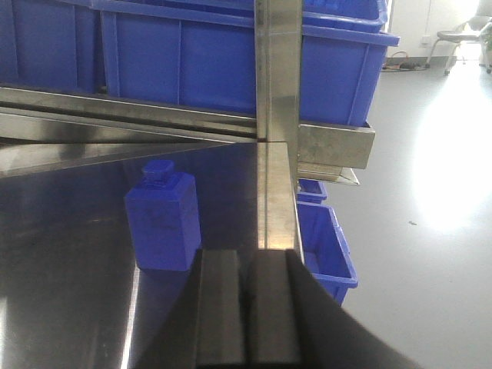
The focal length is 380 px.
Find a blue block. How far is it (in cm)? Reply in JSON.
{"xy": [161, 204], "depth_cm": 29.5}
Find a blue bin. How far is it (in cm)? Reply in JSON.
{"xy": [327, 254], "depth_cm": 116.4}
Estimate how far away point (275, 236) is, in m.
0.368
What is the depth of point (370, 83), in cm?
60.8
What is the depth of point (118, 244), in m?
0.355
